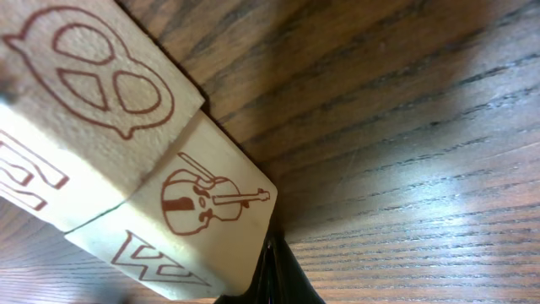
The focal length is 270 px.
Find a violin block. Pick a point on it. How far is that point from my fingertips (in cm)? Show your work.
Where the fingertips would meet: at (266, 251), depth ≈ 9.5 cm
Violin block: at (180, 236), depth ≈ 4.9 cm
Ahead = object depth - fingertip depth = 4.9 - 9.5 = -4.6 cm
Right of the fingertips ≈ -1.5 cm
Down from the fingertips ≈ -1.9 cm
Total distance = √(ahead² + right² + down²) = √((-4.6)² + (-1.5)² + (-1.9)²) = 5.2 cm
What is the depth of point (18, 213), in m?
0.135
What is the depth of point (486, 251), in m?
0.074
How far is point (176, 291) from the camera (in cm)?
6.1
